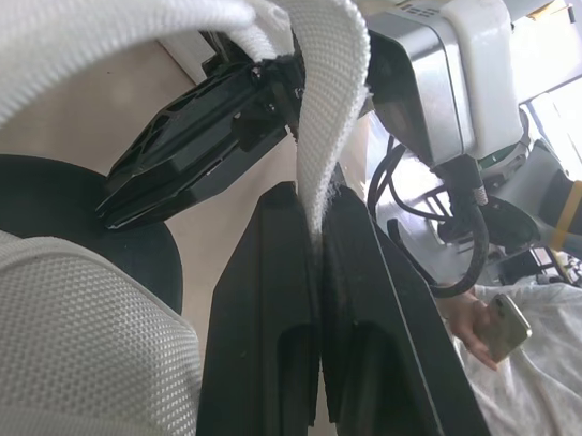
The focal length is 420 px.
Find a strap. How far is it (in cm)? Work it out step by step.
Pixel: (578, 190)
Edge pixels: (554, 248), (581, 181)
Span in the image = sqrt((581 - 554)**2 + (248 - 181)**2) = 72 px
True span ~ 4.7 cm
Depth = focal length * true span / span in the image = 420 * 4.7 / 72 = 27.4 cm
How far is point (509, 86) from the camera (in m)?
0.11
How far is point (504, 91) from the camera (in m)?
0.11
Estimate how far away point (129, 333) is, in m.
0.09
